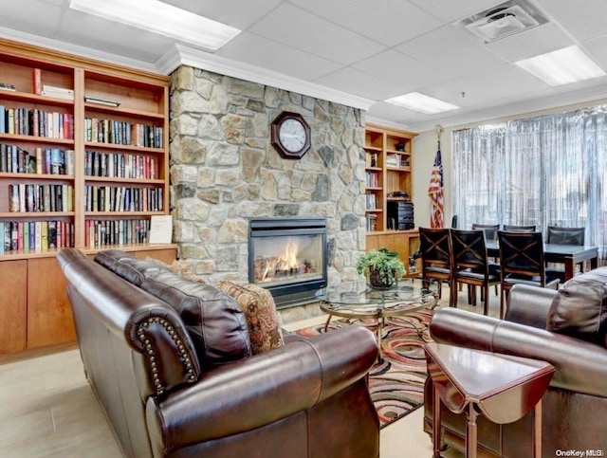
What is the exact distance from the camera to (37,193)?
327 cm

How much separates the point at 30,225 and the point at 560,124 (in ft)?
19.3

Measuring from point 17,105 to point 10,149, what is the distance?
0.41 meters

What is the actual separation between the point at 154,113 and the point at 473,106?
4132 mm

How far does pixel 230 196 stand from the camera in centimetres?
384

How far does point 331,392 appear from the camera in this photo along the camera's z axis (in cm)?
142

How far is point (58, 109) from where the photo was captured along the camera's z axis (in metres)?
3.48

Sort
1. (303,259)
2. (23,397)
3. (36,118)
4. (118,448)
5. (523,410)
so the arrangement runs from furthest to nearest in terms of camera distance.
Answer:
(303,259)
(36,118)
(23,397)
(118,448)
(523,410)

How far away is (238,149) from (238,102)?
1.50 ft

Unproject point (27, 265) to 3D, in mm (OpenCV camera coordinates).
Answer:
(-2090, 273, 2996)

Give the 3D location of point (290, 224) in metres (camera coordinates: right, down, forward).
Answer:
(-0.14, -0.05, 4.29)

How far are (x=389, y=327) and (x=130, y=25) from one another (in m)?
3.32

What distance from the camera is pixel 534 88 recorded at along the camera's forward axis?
4.62m

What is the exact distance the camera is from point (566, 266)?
12.1 ft

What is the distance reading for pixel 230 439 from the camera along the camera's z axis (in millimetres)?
1203

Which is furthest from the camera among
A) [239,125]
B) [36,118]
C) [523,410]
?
[239,125]

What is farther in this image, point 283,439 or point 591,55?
point 591,55

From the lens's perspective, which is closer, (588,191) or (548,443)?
(548,443)

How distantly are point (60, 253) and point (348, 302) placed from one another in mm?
1884

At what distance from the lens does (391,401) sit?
2285mm

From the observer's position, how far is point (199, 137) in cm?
365

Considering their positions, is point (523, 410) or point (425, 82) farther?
point (425, 82)

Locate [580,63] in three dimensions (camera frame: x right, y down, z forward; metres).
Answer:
(2.73, -1.64, 3.89)
